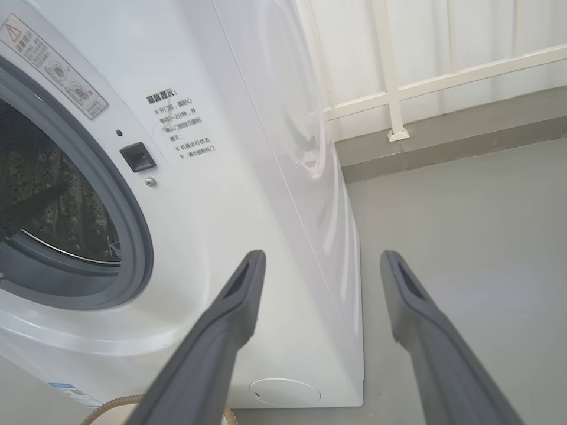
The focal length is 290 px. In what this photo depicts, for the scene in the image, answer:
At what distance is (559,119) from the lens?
709 mm

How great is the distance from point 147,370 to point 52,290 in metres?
0.17

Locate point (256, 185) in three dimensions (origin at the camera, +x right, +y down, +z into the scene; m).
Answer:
(-0.019, -0.020, 0.212)

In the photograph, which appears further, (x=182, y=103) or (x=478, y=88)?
(x=478, y=88)

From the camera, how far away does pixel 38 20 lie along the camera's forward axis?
0.19m

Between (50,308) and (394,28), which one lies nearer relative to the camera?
(50,308)

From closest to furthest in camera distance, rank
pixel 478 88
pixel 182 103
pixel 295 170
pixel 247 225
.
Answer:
pixel 182 103 < pixel 247 225 < pixel 295 170 < pixel 478 88

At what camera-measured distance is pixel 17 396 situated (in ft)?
2.18

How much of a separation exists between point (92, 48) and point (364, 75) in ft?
2.66

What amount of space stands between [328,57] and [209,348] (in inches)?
35.97

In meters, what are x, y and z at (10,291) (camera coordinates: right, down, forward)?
(-0.364, 0.105, 0.407)

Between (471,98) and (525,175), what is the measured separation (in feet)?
1.15

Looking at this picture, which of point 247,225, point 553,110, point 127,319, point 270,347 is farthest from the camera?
point 553,110

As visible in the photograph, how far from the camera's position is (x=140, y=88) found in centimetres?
18.7

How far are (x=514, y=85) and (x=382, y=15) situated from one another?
19.56 inches

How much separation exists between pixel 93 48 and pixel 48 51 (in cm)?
5.5

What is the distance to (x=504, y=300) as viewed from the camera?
1.506ft

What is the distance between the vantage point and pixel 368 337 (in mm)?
510

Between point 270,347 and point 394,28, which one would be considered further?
point 394,28

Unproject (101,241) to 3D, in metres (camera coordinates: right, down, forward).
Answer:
(-0.307, 0.048, 0.518)

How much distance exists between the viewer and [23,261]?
1.391ft

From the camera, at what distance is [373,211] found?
0.80 metres

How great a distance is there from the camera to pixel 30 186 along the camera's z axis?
51.0 centimetres
